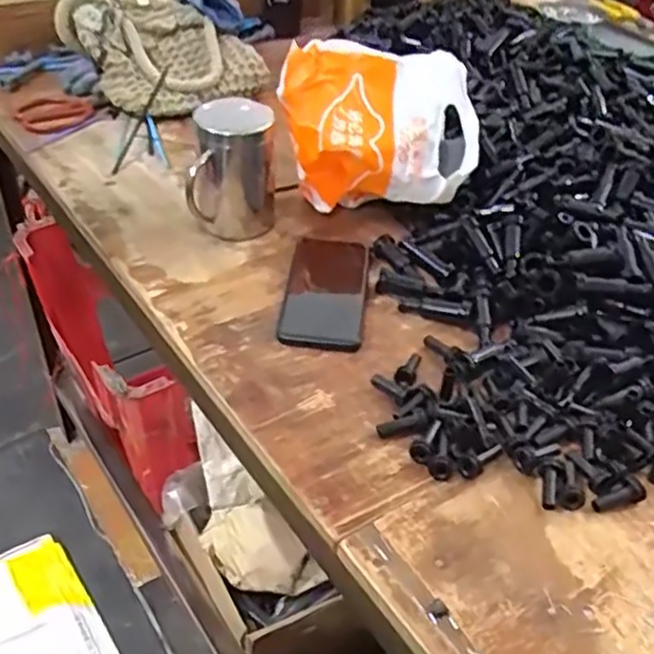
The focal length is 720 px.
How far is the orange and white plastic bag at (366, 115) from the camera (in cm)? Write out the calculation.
Endpoints: (287, 125), (479, 125)
Actual size ≈ 20.1 cm
Apparent size = 479 - 287 = 192 px
Depth = focal length · actual size / apparent size = 720 · 20.1 / 192 = 75.4 cm
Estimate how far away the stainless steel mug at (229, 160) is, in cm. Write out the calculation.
Endpoints: (230, 97), (229, 241)
Actual size ≈ 14.6 cm
Apparent size = √((230 - 229)² + (241 - 97)²) = 144 px
Depth = focal length · actual size / apparent size = 720 · 14.6 / 144 = 73.0 cm
